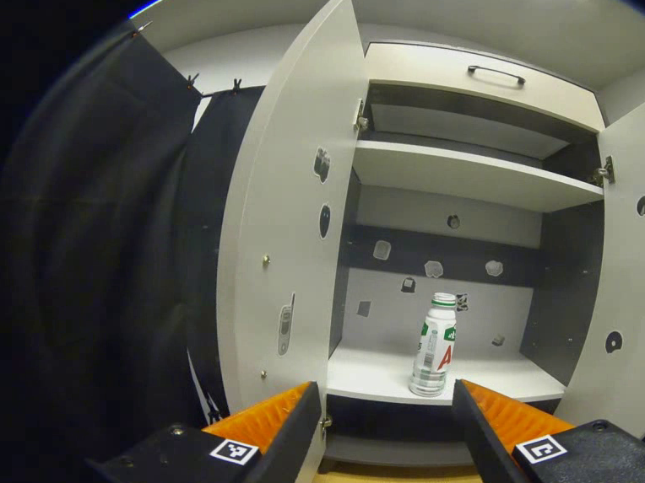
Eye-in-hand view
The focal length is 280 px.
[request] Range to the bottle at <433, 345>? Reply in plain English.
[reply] The range from the camera to the bottle at <433, 345> is 350 mm.
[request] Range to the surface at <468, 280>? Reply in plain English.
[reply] The range from the camera to the surface at <468, 280> is 579 mm.
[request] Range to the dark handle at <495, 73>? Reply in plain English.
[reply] The range from the camera to the dark handle at <495, 73> is 332 mm.
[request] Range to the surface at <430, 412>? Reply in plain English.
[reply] The range from the camera to the surface at <430, 412> is 504 mm.
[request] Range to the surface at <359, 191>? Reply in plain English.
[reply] The range from the camera to the surface at <359, 191> is 628 mm.
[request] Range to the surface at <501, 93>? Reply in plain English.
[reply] The range from the camera to the surface at <501, 93> is 332 mm.
